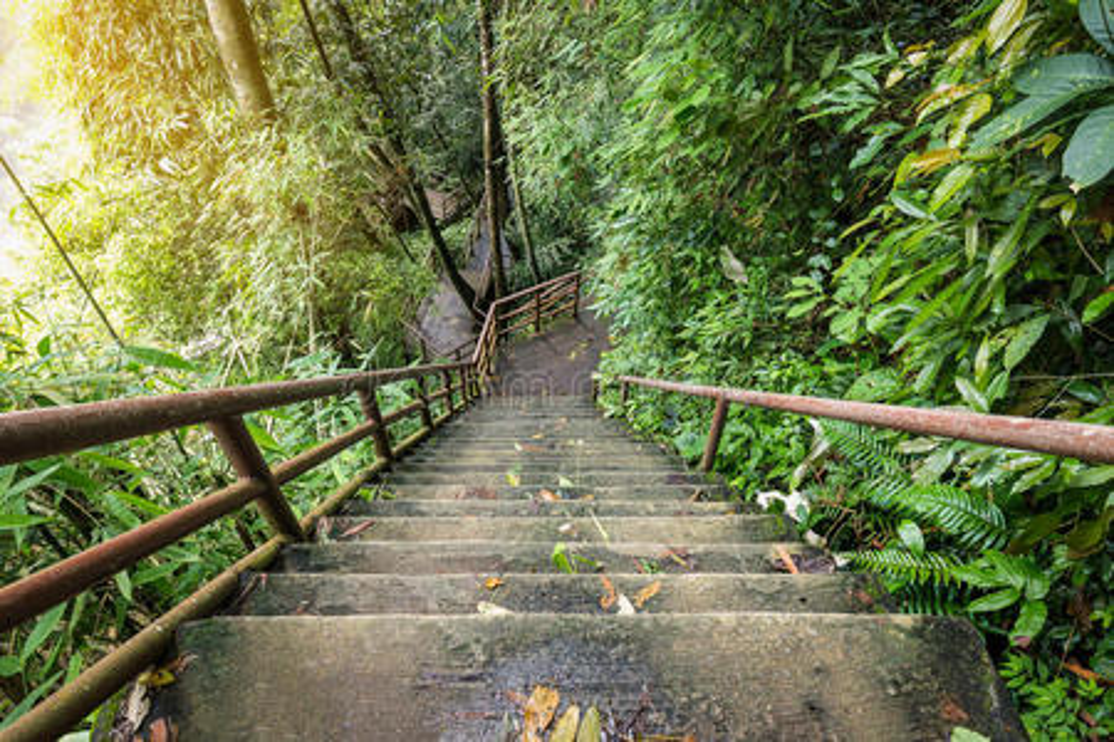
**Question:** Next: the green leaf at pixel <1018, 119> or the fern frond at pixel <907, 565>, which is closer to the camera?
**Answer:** The green leaf, it seems.

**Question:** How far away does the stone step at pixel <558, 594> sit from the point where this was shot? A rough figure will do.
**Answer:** I'd say 1007 mm.

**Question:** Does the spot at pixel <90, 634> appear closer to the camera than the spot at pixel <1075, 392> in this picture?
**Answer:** No.

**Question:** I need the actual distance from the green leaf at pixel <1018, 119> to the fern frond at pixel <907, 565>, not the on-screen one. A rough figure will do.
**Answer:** Close to 854 mm.

